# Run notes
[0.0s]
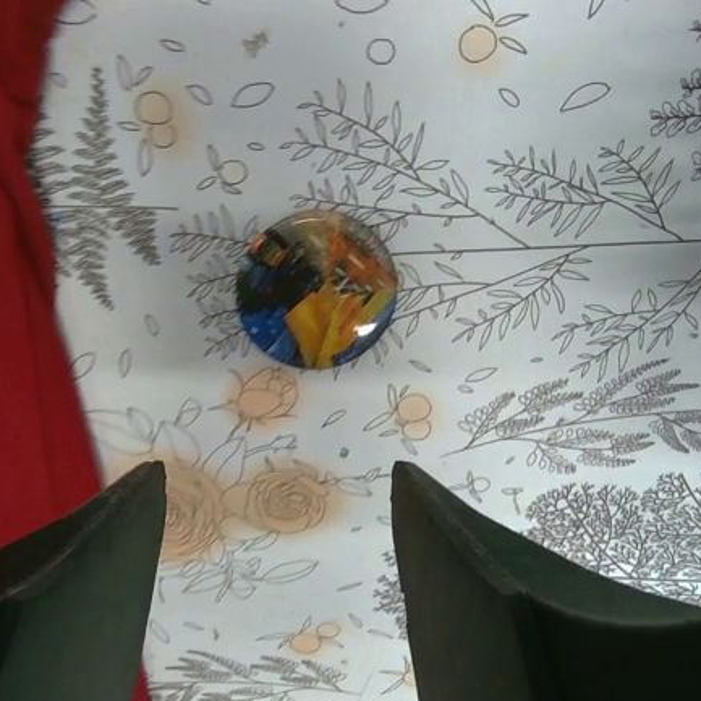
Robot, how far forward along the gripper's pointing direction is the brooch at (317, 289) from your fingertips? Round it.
In the pointing direction, the distance still to close between the jaws and the brooch at (317, 289) is 5 cm.

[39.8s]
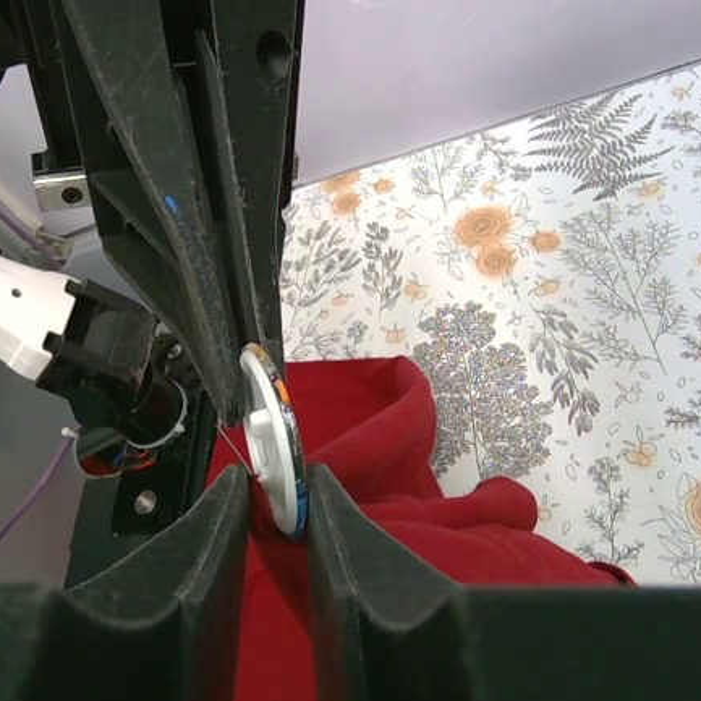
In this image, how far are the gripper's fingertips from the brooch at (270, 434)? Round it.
The brooch at (270, 434) lies roughly 2 cm from the fingertips.

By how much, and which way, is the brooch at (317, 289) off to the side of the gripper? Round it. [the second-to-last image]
Lining my fingers up with the brooch at (317, 289) takes a sideways move of 1 cm right.

